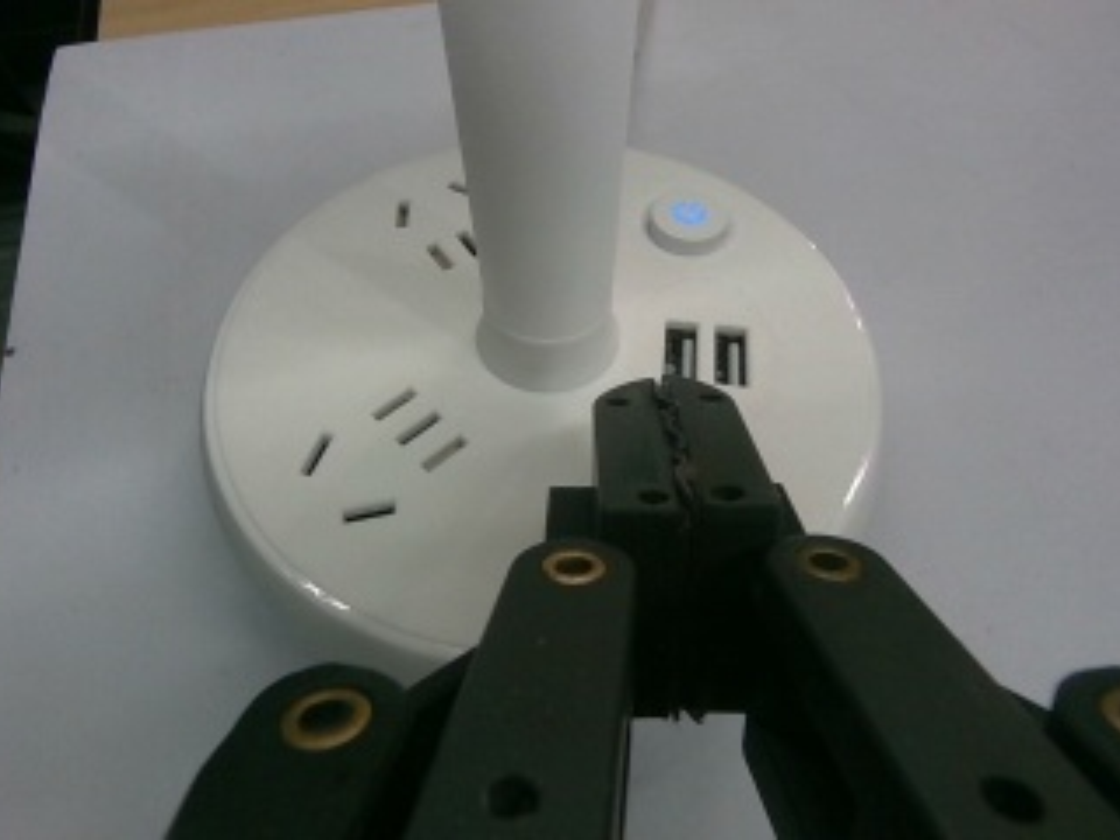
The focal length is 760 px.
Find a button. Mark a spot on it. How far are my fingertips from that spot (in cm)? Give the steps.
Where the fingertips would meet: at (653, 463), depth: about 11.2 cm
Button: at (684, 218), depth: about 14.2 cm
Forward = object depth - fingertip depth = 14.2 - 11.2 = 3.0 cm
Right of the fingertips: about 0.9 cm
Down from the fingertips: about -4.4 cm
Straight-line distance = sqrt(forward^2 + right^2 + down^2) = sqrt(3.0^2 + 0.9^2 + (-4.4)^2) = 5.4 cm
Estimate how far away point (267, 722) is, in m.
0.057
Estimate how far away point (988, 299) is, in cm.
17.8
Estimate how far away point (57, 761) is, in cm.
11.7
